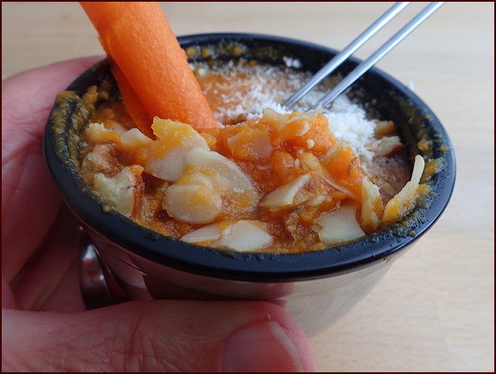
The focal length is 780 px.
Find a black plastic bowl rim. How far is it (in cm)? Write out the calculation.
Position in the image: (251, 261)
Edge pixels: (68, 206), (448, 196)
Size in pixels = sqrt((448 - 68)**2 + (206 - 196)**2) = 380 px
Physical size ~ 9.7 cm
Depth = focal length * physical size / size in pixels = 780 * 9.7 / 380 = 19.9 cm
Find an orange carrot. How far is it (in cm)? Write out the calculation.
Position in the image: (149, 64)
Edge pixels: (105, 2), (197, 128)
Size in pixels = sqrt((197 - 105)**2 + (128 - 2)**2) = 156 px
Physical size ~ 5.0 cm
Depth = focal length * physical size / size in pixels = 780 * 5.0 / 156 = 25.0 cm
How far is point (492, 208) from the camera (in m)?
0.324
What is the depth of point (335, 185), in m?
0.222
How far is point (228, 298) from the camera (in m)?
0.210
